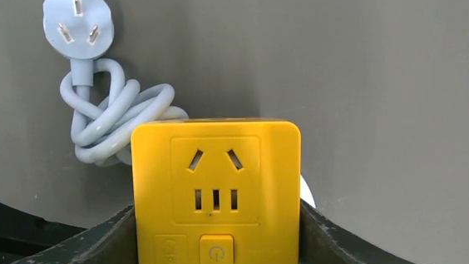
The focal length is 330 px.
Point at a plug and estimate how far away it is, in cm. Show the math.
Pixel: (77, 16)
Endpoints: (46, 36), (113, 36)
Size in the image = 113 − 46 = 67 px
Real size ≈ 3.3 cm
Depth = focal length × real size ÷ size in the image = 330 × 3.3 ÷ 67 = 16.3 cm
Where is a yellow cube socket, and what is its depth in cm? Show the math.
Pixel: (216, 181)
Endpoints: (135, 201), (299, 201)
Size in the image = 299 − 135 = 164 px
Real size ≈ 6.0 cm
Depth = focal length × real size ÷ size in the image = 330 × 6.0 ÷ 164 = 12.1 cm
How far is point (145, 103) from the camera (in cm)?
16.6
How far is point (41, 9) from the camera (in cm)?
19.0
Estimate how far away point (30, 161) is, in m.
0.205
